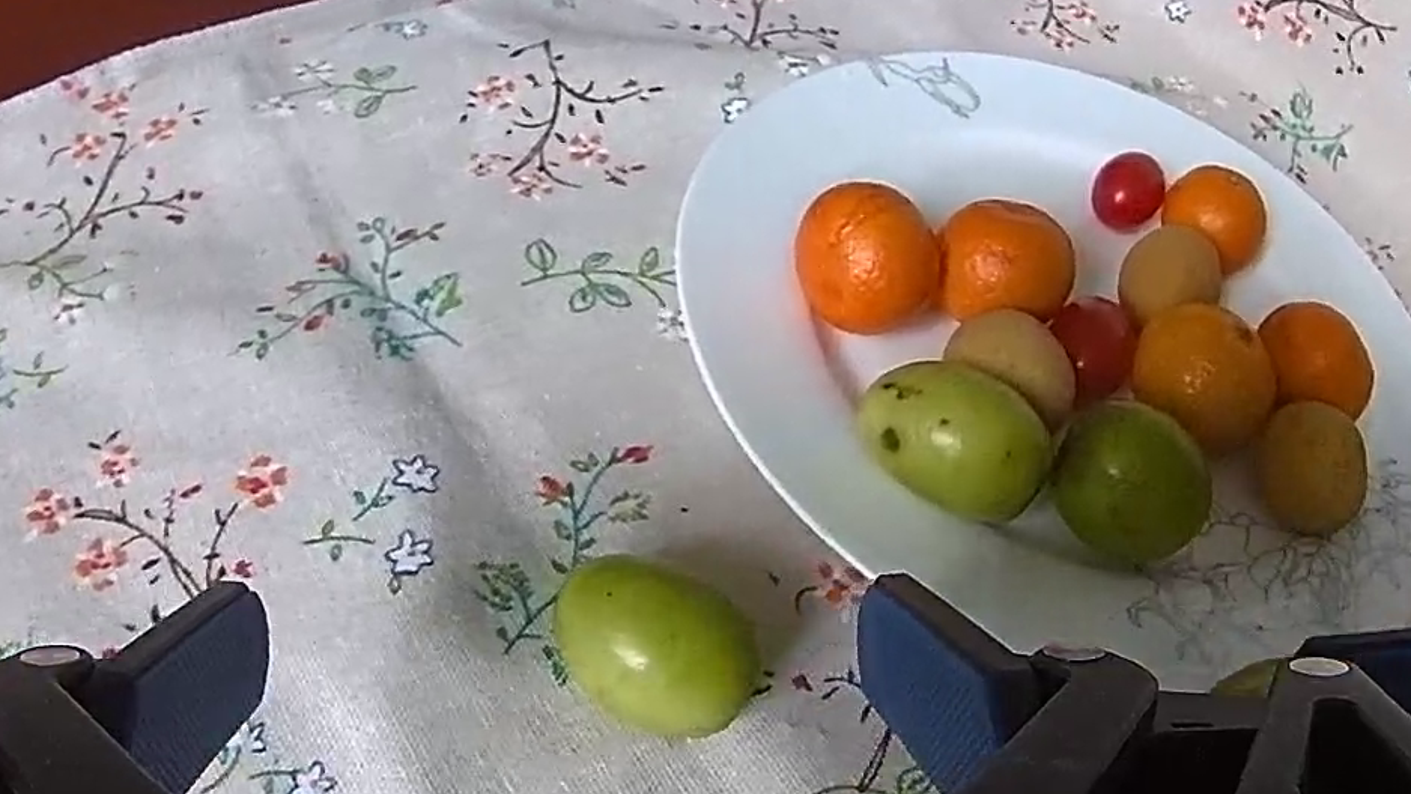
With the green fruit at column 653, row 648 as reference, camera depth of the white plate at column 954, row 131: farther.
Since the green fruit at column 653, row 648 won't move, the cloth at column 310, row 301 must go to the right in the image to meet it.
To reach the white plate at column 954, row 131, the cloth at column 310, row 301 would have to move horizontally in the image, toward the right.
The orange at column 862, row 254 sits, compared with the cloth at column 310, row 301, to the right in the photo.
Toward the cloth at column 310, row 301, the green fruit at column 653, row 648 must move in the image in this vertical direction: up.
